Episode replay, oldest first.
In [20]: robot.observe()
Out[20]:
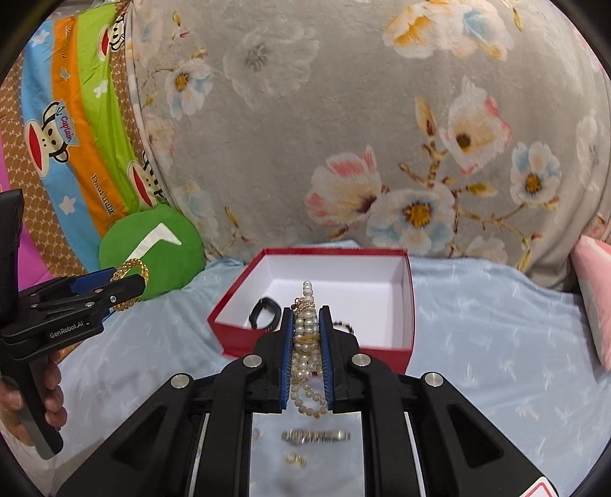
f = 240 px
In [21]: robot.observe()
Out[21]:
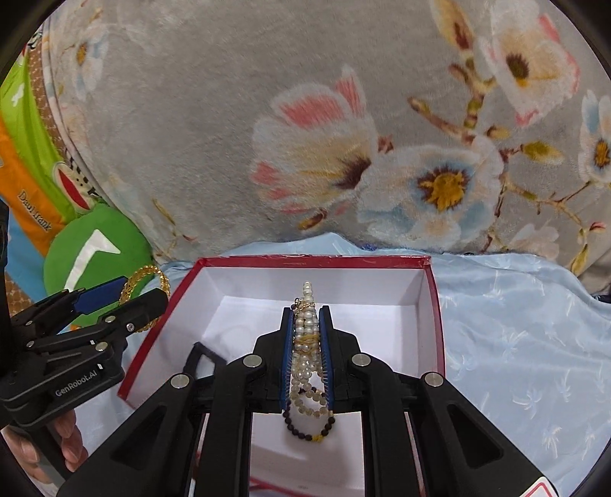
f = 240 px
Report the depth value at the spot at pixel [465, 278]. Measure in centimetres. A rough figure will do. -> The spot at pixel [465, 278] sits 27 cm from the camera.
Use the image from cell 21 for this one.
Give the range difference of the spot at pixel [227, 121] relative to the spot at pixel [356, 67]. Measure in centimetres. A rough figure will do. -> The depth of the spot at pixel [227, 121] exceeds that of the spot at pixel [356, 67] by 7 cm.
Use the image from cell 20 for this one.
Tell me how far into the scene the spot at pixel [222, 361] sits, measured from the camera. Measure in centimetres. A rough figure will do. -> The range from the camera to the spot at pixel [222, 361] is 38 cm.
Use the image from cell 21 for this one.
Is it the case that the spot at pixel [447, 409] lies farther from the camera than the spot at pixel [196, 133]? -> no
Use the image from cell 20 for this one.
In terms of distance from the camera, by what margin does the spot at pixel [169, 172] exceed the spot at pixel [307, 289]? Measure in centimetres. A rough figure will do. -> The spot at pixel [169, 172] is more remote from the camera than the spot at pixel [307, 289] by 46 cm.
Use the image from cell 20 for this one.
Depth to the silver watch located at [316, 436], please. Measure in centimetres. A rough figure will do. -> From the lens, the silver watch located at [316, 436] is about 25 cm away.
